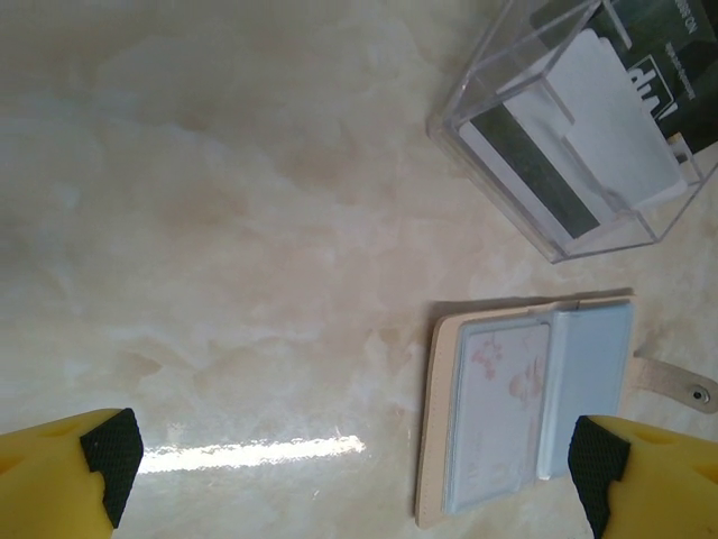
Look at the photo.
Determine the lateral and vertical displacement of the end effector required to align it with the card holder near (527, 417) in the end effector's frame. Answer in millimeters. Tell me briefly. You'd move 89 mm to the right and 94 mm down.
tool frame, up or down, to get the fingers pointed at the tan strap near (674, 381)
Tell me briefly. Shift down.
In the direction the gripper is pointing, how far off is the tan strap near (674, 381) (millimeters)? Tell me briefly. Roughly 144 mm ahead of the tips.
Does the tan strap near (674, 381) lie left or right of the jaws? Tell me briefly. Right for the tan strap near (674, 381).
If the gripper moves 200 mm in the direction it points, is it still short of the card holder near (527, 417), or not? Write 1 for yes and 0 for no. 0
